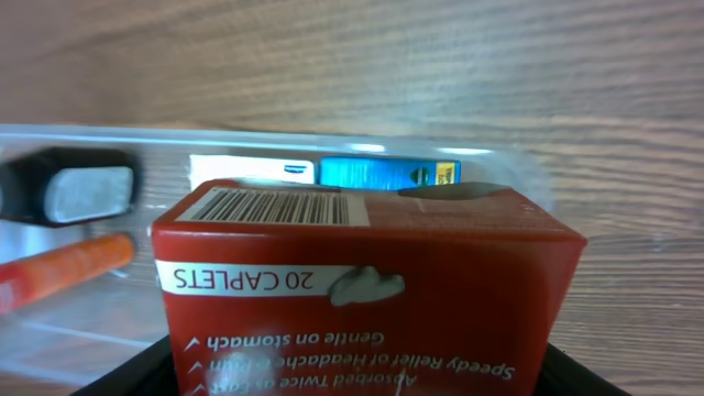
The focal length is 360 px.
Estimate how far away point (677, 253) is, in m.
0.216
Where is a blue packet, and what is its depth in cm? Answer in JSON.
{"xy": [348, 172], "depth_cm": 20.7}
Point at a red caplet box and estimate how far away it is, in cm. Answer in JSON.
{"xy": [345, 293], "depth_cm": 5.5}
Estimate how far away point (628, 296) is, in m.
0.224
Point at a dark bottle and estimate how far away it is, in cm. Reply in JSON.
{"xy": [67, 186], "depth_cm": 21.9}
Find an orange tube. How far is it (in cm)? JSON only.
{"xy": [42, 274], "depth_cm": 21.7}
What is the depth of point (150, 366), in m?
0.062
